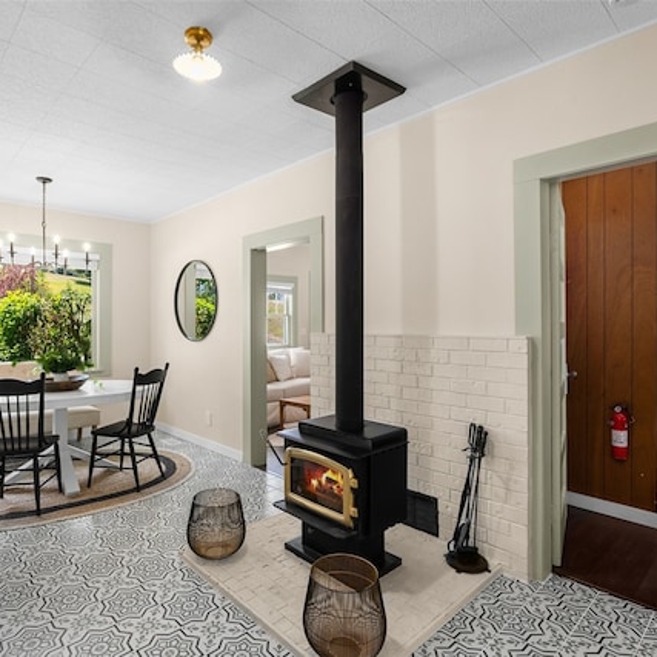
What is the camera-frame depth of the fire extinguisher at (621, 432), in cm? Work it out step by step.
Edges: (620, 403), (620, 461)
Physical size across the view: about 37.2 cm
Apparent size = 461 - 403 = 58 px
Focal length: about 480 px
Depth = focal length * physical size / apparent size = 480 * 37.2 / 58 = 307.9 cm
